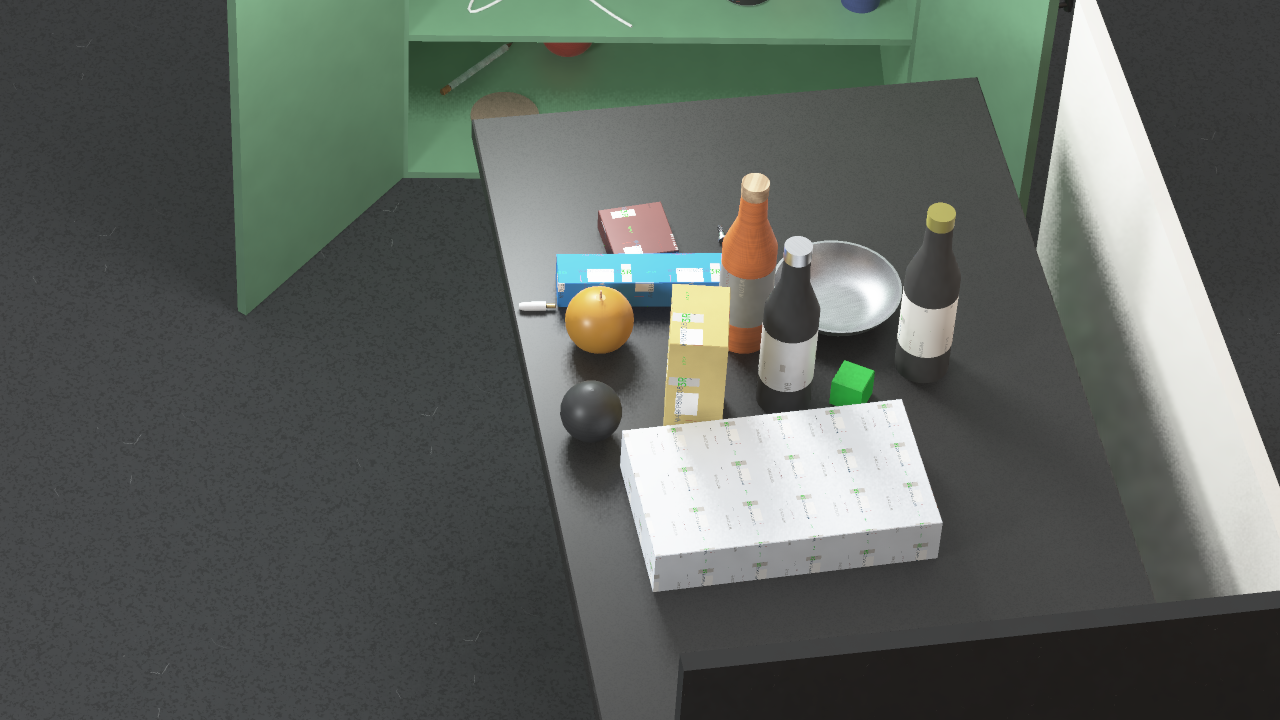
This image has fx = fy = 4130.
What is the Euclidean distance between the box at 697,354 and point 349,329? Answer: approx 1.18m
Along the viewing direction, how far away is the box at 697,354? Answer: Estimated at 4.33m.
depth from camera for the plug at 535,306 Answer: Maybe 4.57m.
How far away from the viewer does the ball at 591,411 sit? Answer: 4.39m.
